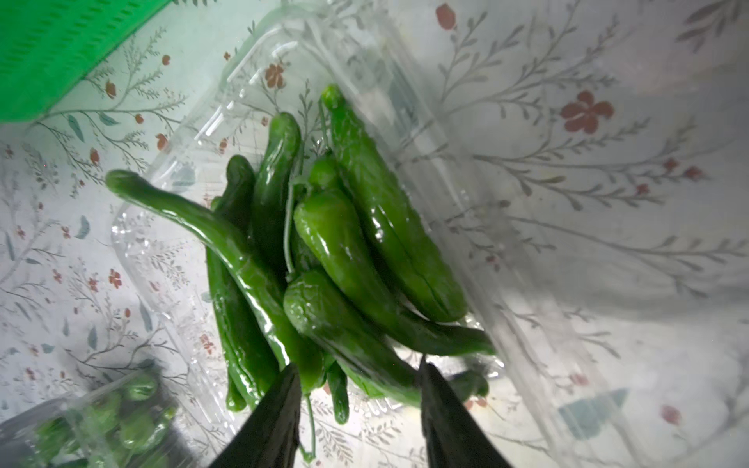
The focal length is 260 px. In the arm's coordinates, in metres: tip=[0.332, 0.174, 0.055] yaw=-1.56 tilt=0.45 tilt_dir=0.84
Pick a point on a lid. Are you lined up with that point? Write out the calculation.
Lid: pixel (527, 226)
Where the gripper would land: (395, 315)
Offset right in the picture ≈ 0.057 m
Offset up in the picture ≈ 0.049 m
Picture right, in the arm's axes = (cos(yaw), sin(yaw)) = (cos(-1.56), sin(-1.56)) = (0.011, -1.000)
Picture up, in the arm's axes = (-sin(yaw), cos(yaw)) = (1.000, 0.011)
Move = offset right × picture right + offset up × picture up = 0.057 × (0.011, -1.000) + 0.049 × (1.000, 0.011) = (0.050, -0.056) m
Goal = tip + move = (0.332, 0.174) + (0.050, -0.056) = (0.382, 0.118) m
Distance to move = √(0.050² + (-0.056)²) = 0.075 m
Lined up (within 0.02 m)? 0.075 ≥ 0.02, so no
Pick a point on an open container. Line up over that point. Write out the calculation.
Open container: pixel (162, 259)
Where the gripper would land: (395, 315)
Offset right in the picture ≈ -0.178 m
Offset up in the picture ≈ 0.011 m
Picture right, in the arm's axes = (cos(yaw), sin(yaw)) = (cos(-1.56), sin(-1.56)) = (0.011, -1.000)
Picture up, in the arm's axes = (-sin(yaw), cos(yaw)) = (1.000, 0.011)
Move = offset right × picture right + offset up × picture up = -0.178 × (0.011, -1.000) + 0.011 × (1.000, 0.011) = (0.009, 0.178) m
Goal = tip + move = (0.332, 0.174) + (0.009, 0.178) = (0.341, 0.352) m
Distance to move = √(0.009² + 0.178²) = 0.178 m
Lined up to begin with (within 0.02 m)? 0.178 ≥ 0.02, so no
